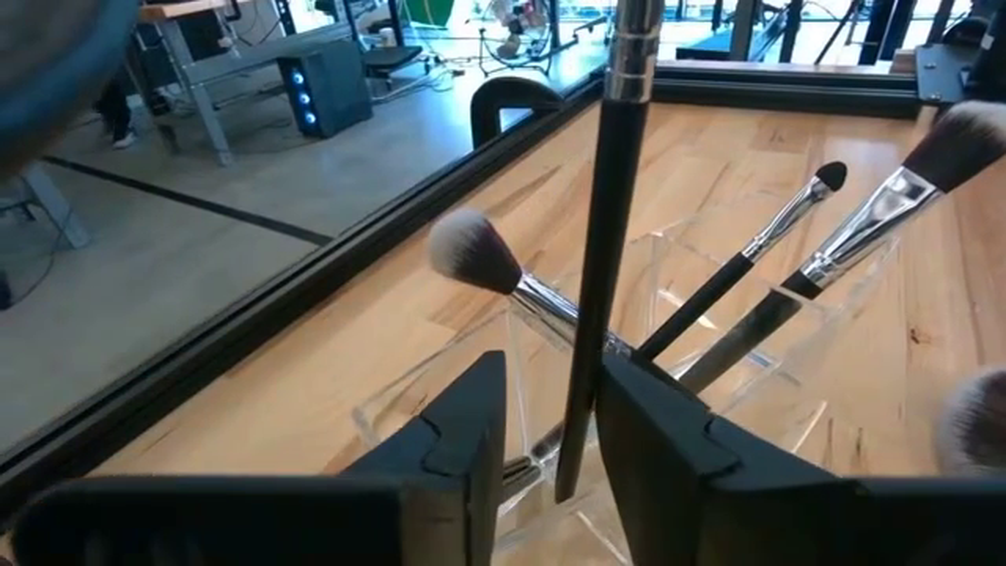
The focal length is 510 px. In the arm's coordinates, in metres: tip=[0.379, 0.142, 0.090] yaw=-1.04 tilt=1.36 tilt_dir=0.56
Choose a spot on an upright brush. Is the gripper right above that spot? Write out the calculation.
Upright brush: pixel (605, 236)
Going straight down, the gripper lands: below the picture
Gap right in the picture ≈ 0.011 m
Gap up in the picture ≈ -0.010 m (measured in the arm's xy plane; from this camera angle, the point appears above the landing spot)
Picture right, in the arm's axes = (cos(yaw), sin(yaw)) = (cos(-1.04), sin(-1.04)) = (0.506, -0.862)
Picture up, in the arm's axes = (-sin(yaw), cos(yaw)) = (0.862, 0.506)
Move = gap right * picture right + gap up * picture up = 0.011 * (0.506, -0.862) + (-0.010) * (0.862, 0.506) = (-0.003, -0.015) m
Goal = tip + move = (0.379, 0.142) + (-0.003, -0.015) = (0.376, 0.127) m
Distance to move = sqrt((-0.003)^2 + (-0.015)^2) = 0.015 m
Lined up (within 0.02 m)? 0.015 < 0.02, so yes
